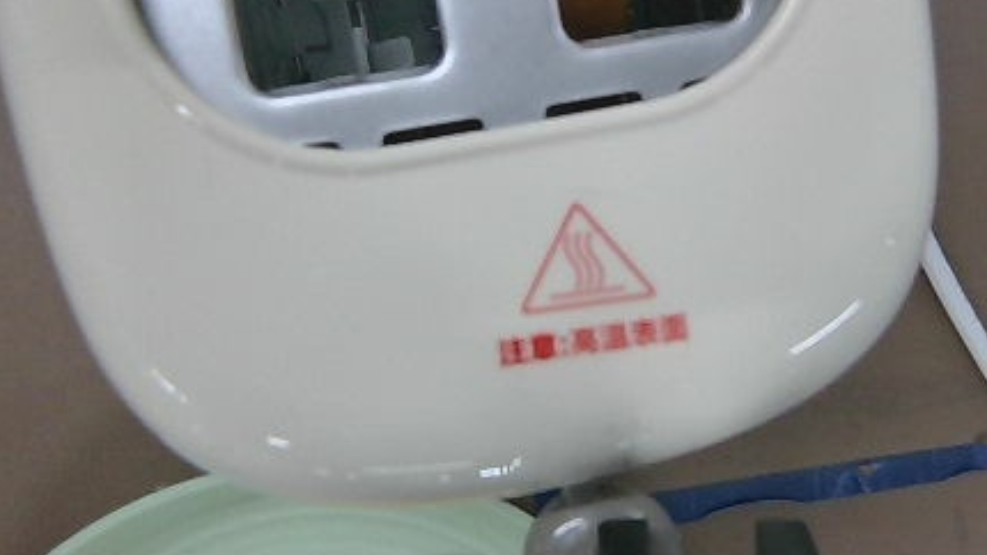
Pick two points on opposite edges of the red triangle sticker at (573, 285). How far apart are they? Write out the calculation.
Actual size ≈ 1.3 cm
Edge pixels: (543, 313), (618, 245)
Size in the image = √((618 - 543)² + (313 - 245)²) = 101 px
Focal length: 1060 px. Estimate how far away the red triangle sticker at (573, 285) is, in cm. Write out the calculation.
Distance from the camera = focal length × actual size / size in the image = 1060 × 1.3 / 101 = 13.6 cm
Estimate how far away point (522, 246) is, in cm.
13.9
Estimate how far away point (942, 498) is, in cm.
31.2
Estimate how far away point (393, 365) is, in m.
0.14
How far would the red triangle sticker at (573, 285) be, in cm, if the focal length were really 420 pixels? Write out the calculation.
Distance from the camera = focal length × actual size / size in the image = 420 × 1.3 / 101 = 5.4 cm
